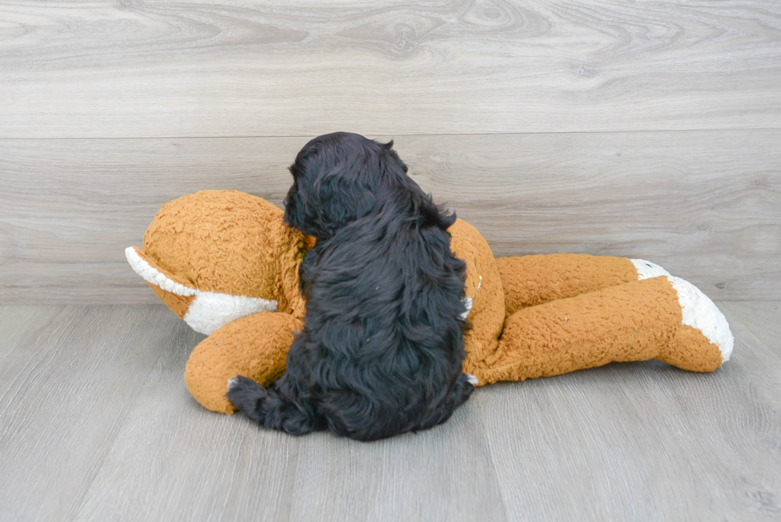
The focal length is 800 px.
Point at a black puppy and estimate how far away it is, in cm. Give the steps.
Position in the image: (367, 302)
Edges: (365, 438), (372, 142)
Span in pixels = √((372 − 365)² + (438 − 142)²) = 296 px
Physical span ≈ 24.6 cm
Distance = focal length × physical span / span in pixels = 800 × 24.6 / 296 = 66.5 cm
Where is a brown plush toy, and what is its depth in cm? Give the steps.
Position in the image: (503, 296)
Edges: (130, 262), (728, 329)
Span in pixels = √((728 − 130)² + (329 − 262)²) = 602 px
Physical span ≈ 56.9 cm
Distance = focal length × physical span / span in pixels = 800 × 56.9 / 602 = 75.6 cm
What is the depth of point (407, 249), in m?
0.658
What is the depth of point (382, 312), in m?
0.649
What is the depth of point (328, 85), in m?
0.851
